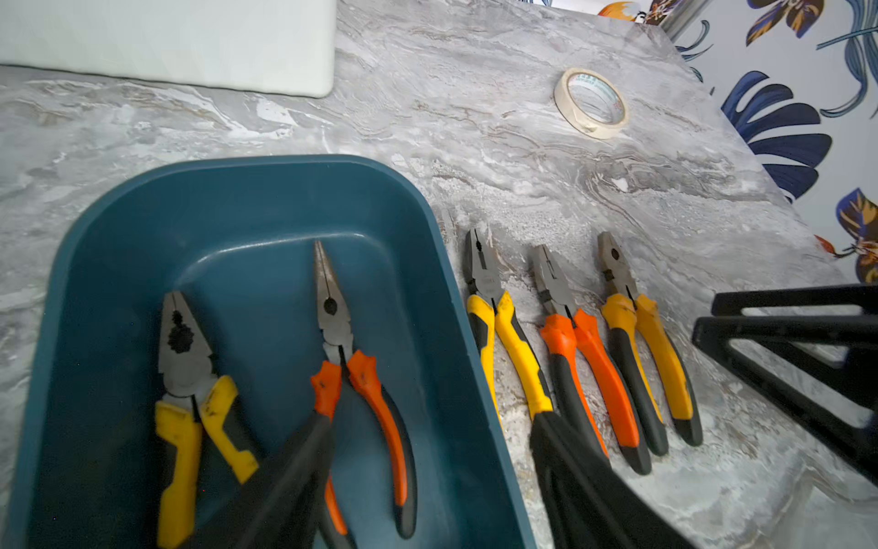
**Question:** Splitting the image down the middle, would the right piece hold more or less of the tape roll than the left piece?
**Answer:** More

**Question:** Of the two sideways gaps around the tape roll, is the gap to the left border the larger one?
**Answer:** Yes

